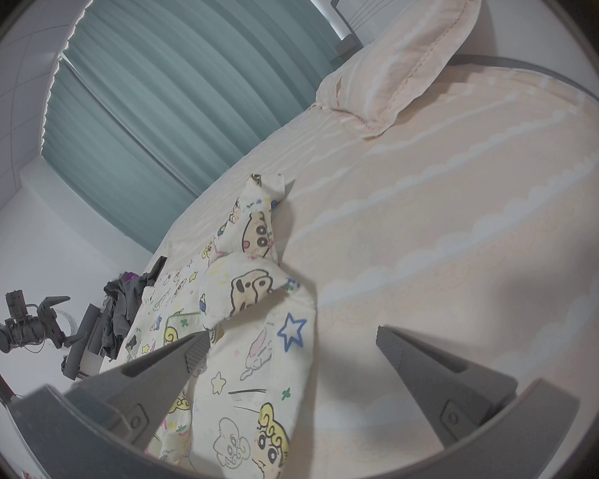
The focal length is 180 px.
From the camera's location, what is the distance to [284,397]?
8.6 cm

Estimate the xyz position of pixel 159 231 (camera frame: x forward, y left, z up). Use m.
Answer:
(1.945, 1.837, 0.123)

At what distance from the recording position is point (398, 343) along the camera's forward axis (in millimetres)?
68

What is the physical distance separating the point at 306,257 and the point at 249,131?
1.420 meters

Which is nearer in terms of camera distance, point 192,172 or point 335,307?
point 335,307

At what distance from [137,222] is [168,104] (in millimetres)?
1621

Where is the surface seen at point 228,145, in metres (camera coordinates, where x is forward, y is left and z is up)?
(1.285, 0.570, 0.769)

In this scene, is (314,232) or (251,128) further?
(251,128)

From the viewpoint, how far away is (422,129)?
0.584 feet

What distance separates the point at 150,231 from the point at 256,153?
216.2cm

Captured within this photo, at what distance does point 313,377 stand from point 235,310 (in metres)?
0.074

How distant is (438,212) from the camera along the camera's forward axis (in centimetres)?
11.1

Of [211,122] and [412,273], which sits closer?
[412,273]

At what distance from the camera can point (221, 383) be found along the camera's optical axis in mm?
116

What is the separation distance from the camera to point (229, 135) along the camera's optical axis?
1230 millimetres

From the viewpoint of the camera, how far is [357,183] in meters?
0.184

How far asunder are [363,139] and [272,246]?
8.28 inches

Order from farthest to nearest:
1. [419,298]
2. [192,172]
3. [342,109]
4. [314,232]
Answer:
[192,172] → [342,109] → [314,232] → [419,298]

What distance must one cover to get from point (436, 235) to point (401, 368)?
8.5 centimetres

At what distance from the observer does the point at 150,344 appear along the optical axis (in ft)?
0.742

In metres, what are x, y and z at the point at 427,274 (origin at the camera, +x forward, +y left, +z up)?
(0.093, -0.077, -0.020)

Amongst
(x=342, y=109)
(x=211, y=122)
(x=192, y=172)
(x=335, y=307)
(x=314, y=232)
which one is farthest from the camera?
(x=192, y=172)

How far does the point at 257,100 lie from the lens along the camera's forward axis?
1070 mm
